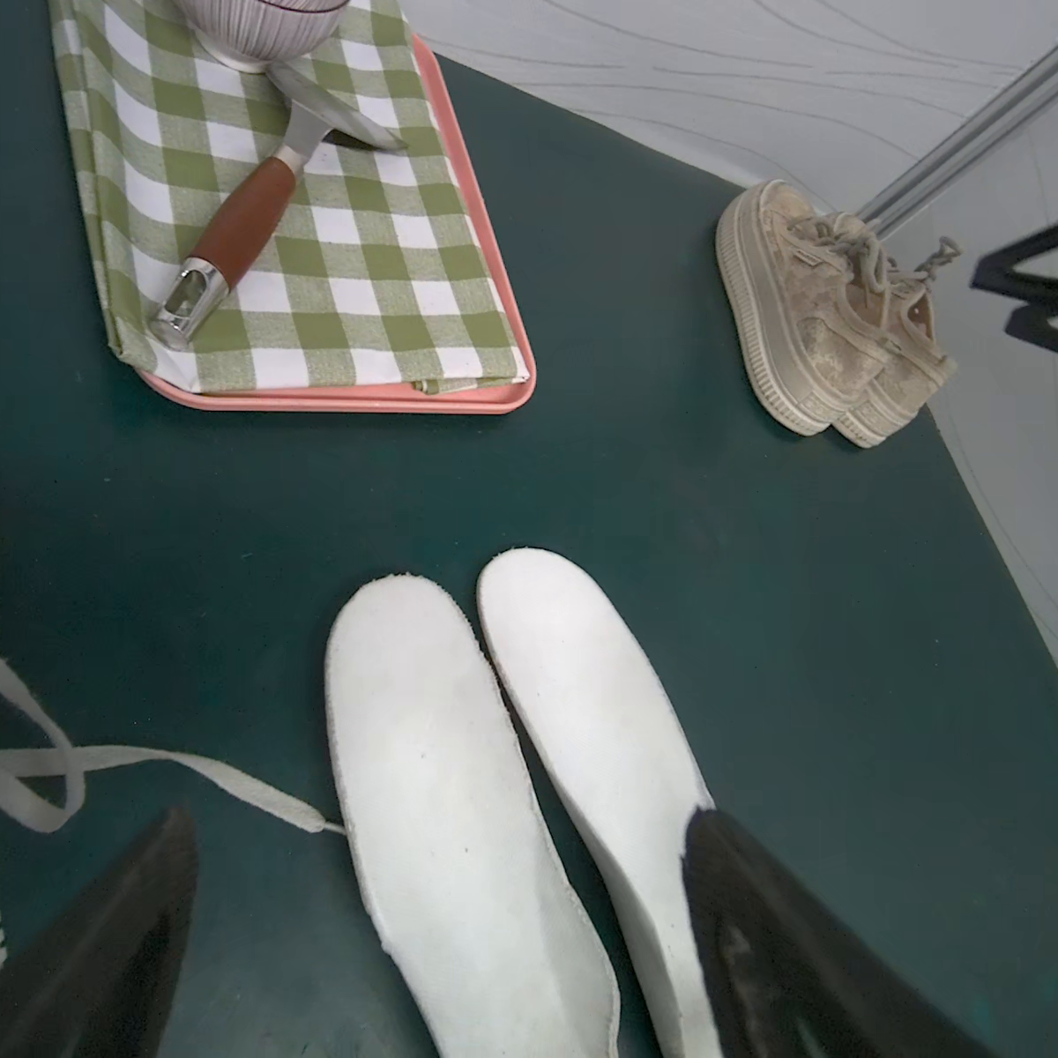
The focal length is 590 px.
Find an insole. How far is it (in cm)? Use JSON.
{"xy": [473, 905], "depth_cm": 21.5}
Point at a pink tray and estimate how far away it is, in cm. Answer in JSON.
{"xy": [338, 398], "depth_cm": 28.5}
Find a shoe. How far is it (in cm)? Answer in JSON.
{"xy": [808, 295], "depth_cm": 44.7}
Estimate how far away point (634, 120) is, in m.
0.541
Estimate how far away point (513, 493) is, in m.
0.320
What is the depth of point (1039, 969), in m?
0.358
